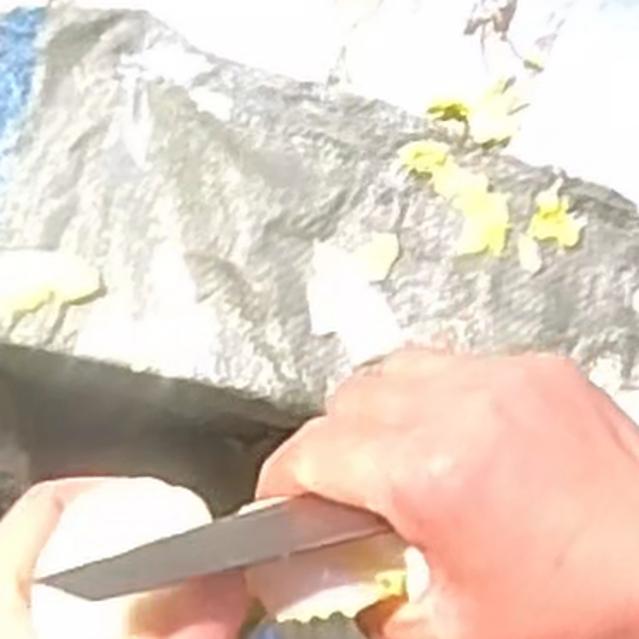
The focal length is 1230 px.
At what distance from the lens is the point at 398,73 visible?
21.52 inches

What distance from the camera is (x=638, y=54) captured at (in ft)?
1.766

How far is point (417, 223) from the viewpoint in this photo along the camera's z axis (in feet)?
1.742

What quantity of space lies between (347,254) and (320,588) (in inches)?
8.28

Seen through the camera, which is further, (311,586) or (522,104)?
(522,104)

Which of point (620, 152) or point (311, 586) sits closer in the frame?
point (311, 586)

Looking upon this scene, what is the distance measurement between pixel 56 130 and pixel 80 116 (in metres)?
0.012

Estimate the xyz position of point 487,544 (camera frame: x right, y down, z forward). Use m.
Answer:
(0.044, 0.059, 0.326)

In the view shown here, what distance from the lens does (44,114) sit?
1.824ft

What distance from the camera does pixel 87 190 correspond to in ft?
1.800

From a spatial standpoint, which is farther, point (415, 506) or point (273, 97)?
point (273, 97)

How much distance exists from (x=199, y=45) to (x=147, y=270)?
10.5 centimetres

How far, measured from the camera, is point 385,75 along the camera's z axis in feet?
1.794

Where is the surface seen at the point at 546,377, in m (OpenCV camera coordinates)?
(0.065, 0.017, 0.353)

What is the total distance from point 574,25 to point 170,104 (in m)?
0.185

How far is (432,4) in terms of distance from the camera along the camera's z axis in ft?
1.827

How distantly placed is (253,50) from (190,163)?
2.38 inches

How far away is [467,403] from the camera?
0.341 metres

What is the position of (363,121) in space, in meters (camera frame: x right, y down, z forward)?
(0.019, -0.087, 0.541)

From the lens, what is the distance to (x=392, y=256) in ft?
1.738

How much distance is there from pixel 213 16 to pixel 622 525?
32.9cm
